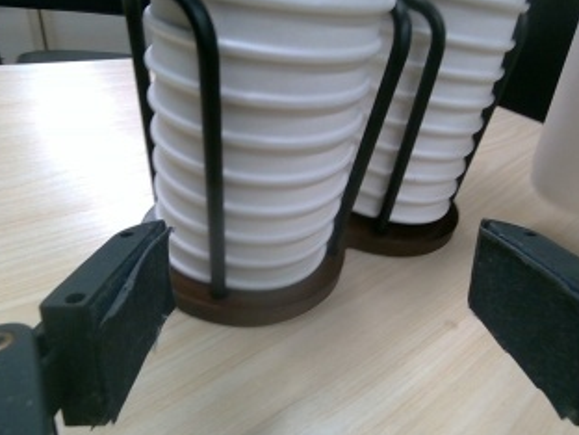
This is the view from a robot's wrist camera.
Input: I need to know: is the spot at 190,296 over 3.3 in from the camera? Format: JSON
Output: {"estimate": true}
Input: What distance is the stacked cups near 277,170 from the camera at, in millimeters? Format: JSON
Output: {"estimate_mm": 145}
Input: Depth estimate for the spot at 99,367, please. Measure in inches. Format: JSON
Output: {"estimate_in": 2.5}
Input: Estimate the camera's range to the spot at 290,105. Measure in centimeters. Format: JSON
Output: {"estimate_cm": 12.9}
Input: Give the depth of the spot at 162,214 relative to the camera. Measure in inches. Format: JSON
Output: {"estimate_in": 7.1}
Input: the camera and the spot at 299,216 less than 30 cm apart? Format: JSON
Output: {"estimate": true}
